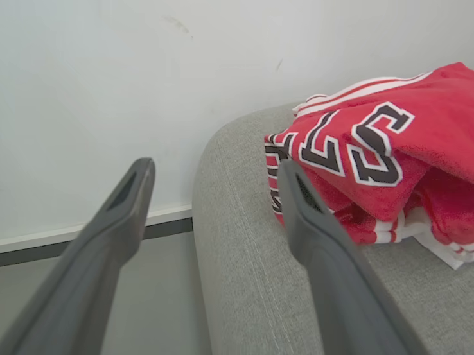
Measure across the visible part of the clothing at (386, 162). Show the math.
Actual span ≈ 12.1 cm
Edge pixels: (386, 77), (387, 242)
Span in the image = √((387 - 386)² + (242 - 77)²) = 165 px
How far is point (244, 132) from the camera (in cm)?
37.7
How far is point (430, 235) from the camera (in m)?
0.200
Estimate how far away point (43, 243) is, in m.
0.614
